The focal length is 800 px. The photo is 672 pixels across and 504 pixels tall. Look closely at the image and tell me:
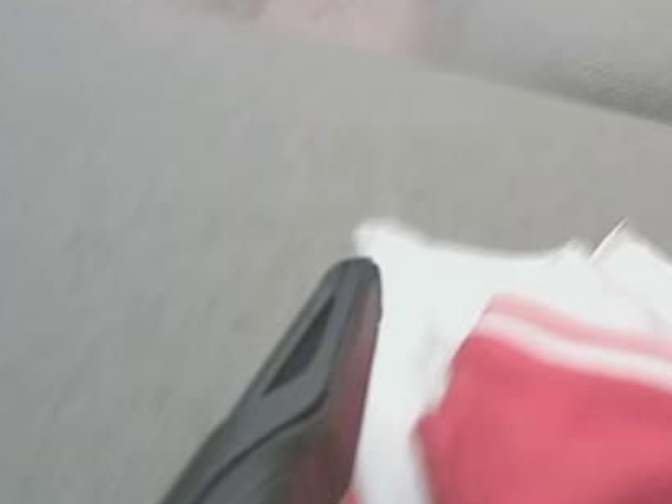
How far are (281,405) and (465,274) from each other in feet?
0.464

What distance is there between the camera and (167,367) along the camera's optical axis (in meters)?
0.201

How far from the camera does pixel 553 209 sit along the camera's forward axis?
0.907ft

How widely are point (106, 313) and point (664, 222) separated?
7.50 inches

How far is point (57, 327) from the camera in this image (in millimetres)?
208

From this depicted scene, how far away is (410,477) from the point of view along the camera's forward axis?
0.169m

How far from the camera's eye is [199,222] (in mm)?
245

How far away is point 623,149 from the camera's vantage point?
1.094 feet

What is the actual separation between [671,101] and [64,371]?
443 mm

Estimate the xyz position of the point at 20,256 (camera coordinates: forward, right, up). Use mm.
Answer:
(226, -78, -1)

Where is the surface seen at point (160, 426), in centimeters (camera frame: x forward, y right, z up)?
(18.8, -3.7, -3.8)

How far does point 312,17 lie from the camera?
4.294 feet

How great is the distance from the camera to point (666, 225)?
27.8 centimetres

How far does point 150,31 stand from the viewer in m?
0.354

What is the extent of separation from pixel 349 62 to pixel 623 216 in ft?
0.477

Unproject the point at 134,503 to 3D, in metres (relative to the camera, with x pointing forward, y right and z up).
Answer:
(0.173, -0.039, -0.050)
